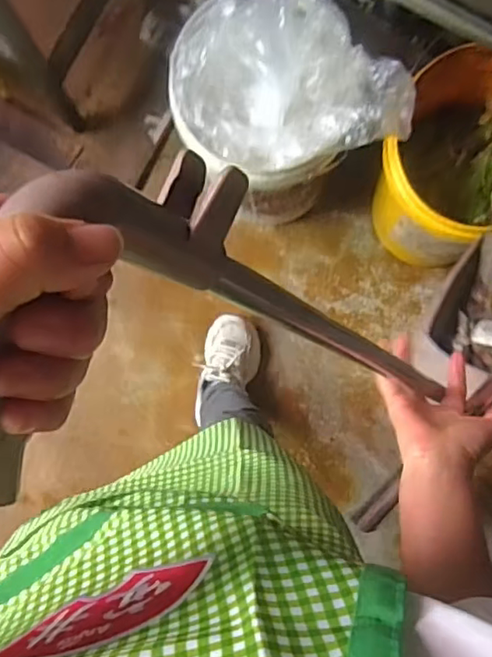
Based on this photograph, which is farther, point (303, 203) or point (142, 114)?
point (142, 114)

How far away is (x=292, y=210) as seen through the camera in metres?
1.219

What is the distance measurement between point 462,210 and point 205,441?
2.309 feet

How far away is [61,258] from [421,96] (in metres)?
0.983

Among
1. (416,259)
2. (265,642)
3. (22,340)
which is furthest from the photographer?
(416,259)

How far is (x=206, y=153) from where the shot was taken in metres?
1.032

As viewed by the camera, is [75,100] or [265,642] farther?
[75,100]

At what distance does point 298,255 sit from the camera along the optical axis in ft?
4.409

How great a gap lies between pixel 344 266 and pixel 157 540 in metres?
1.017

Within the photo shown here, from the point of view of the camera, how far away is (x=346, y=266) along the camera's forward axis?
52.33 inches

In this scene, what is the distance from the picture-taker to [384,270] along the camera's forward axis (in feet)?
4.328

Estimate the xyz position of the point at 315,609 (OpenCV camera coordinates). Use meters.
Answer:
(0.031, 0.123, 0.241)

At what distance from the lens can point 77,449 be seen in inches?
51.16

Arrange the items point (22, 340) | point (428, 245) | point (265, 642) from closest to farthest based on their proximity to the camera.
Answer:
point (22, 340)
point (265, 642)
point (428, 245)

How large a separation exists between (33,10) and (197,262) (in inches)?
51.65

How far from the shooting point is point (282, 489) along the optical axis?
0.566 meters

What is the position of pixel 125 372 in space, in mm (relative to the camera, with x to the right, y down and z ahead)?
(-265, 106, 1330)

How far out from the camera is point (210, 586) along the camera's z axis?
0.910 ft

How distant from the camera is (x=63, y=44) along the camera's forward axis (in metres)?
1.244

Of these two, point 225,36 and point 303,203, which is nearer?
point 225,36

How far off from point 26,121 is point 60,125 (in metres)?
0.074

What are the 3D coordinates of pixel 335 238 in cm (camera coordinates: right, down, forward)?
(20.0, -19.0, 133.9)

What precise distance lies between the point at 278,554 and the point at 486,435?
280 millimetres
